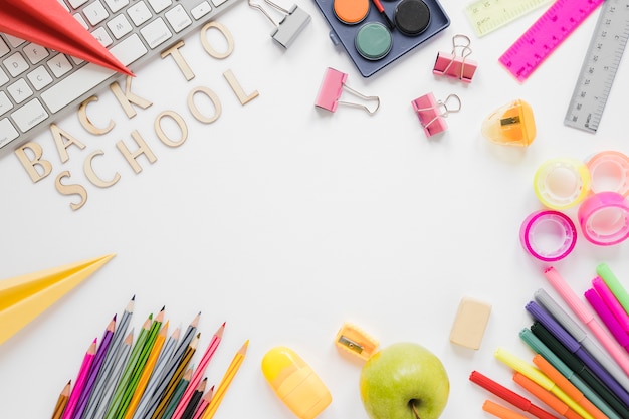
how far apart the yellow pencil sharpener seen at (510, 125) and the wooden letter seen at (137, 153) around 28.9 centimeters
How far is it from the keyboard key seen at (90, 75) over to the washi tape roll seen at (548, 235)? around 37.6 centimeters
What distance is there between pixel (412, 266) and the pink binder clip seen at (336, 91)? around 14.9 centimeters
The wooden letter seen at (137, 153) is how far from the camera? around 69.4 centimeters
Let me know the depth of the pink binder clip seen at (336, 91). around 69.0 centimeters
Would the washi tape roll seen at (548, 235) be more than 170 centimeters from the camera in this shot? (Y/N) N
